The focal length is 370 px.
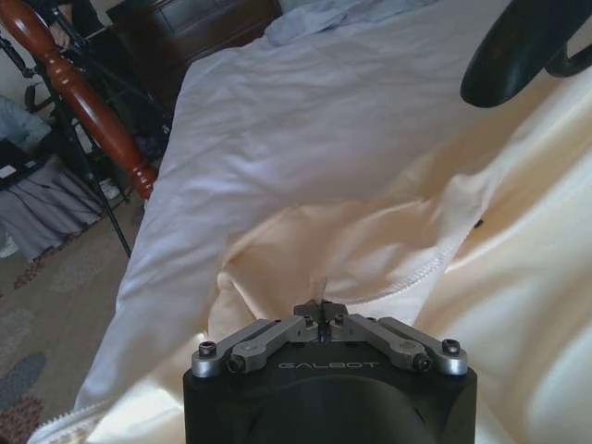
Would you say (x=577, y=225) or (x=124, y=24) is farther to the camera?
(x=124, y=24)

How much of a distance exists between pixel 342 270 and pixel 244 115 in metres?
0.538

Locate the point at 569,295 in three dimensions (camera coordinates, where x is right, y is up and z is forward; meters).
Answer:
(0.180, -0.045, 0.239)

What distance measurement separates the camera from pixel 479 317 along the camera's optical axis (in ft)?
0.820

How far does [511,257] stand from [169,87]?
293.3cm

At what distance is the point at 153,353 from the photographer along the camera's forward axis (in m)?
0.336

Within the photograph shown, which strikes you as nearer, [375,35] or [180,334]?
[180,334]

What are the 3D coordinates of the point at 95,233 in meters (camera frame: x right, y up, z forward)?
(-1.239, -0.039, 2.225)

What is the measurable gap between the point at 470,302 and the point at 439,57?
0.458 m

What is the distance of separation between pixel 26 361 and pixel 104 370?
5.155 ft

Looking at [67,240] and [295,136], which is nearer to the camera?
[295,136]

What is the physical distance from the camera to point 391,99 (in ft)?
1.681

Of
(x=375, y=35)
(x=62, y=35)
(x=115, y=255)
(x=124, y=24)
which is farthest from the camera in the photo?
(x=124, y=24)

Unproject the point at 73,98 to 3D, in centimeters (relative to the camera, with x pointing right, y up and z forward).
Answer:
(-61.7, 35.4, 99.4)

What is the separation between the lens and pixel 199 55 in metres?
2.666

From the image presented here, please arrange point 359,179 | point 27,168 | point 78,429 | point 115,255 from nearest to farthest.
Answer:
point 78,429 < point 359,179 < point 115,255 < point 27,168

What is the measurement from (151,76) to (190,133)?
227.2 cm

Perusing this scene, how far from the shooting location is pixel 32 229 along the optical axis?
86.56 inches

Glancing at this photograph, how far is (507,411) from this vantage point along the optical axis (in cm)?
20.7

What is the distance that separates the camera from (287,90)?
2.469ft

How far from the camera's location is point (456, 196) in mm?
286

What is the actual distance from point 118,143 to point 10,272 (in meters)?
1.880

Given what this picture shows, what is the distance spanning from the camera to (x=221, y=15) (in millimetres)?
2566
